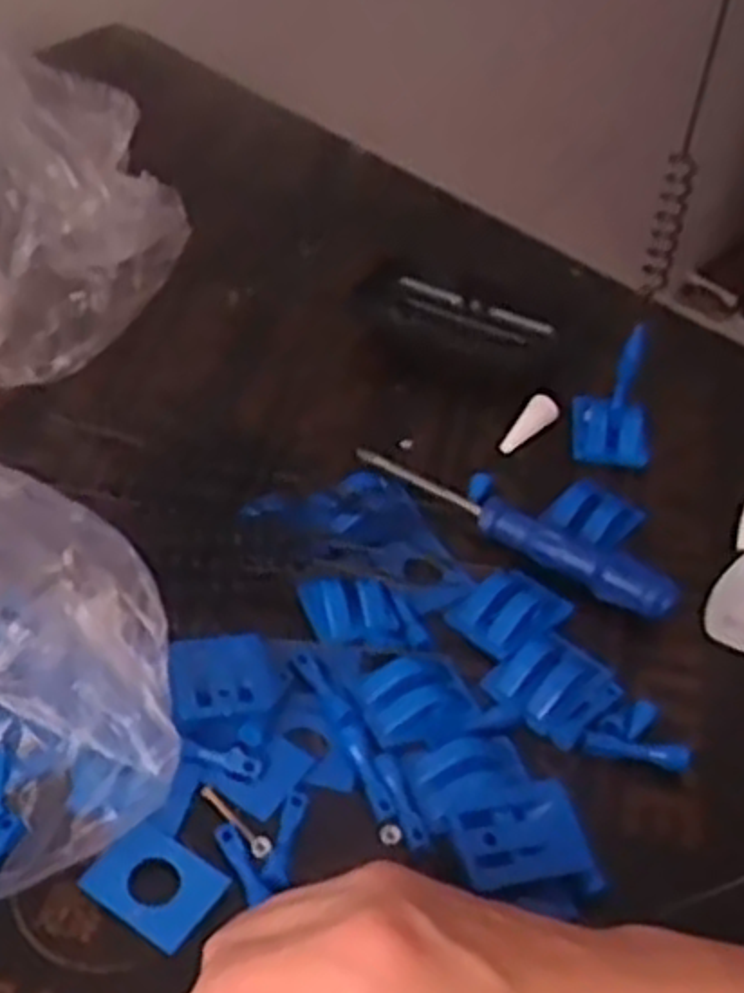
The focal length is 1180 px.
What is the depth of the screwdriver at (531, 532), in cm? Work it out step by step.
Opposite edges: (359, 450), (675, 608)
Real span across the view: about 15.1 cm
Span in pixels = sqrt((675 - 359)^2 + (608 - 450)^2) = 353 px
Depth = focal length * real span / span in pixels = 1180 * 15.1 / 353 = 50.5 cm
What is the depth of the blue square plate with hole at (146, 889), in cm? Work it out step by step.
Opposite edges: (109, 849), (204, 922)
Real span across the view: about 4.0 cm
Span in pixels = sqrt((204 - 109)^2 + (922 - 849)^2) = 120 px
Depth = focal length * real span / span in pixels = 1180 * 4.0 / 120 = 39.3 cm
